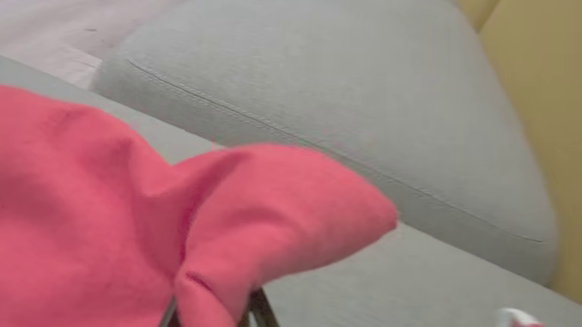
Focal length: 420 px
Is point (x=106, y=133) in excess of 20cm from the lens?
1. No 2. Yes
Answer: 1
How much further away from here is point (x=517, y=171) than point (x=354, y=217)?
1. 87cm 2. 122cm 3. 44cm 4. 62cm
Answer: 3
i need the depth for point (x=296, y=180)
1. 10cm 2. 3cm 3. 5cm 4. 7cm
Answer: 1
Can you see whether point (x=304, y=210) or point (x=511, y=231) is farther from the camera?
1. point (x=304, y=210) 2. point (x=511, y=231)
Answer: 2
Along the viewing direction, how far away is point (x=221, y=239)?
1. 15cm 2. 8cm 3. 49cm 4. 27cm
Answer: 2
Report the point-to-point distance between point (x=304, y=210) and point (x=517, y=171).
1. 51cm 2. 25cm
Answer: 1
